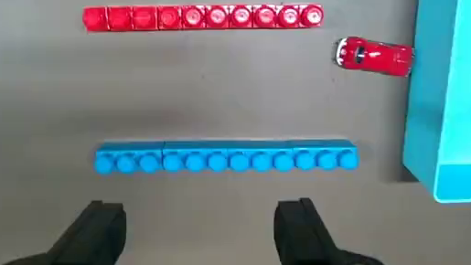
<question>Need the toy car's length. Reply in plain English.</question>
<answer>The length of the toy car is about 11 cm.</answer>
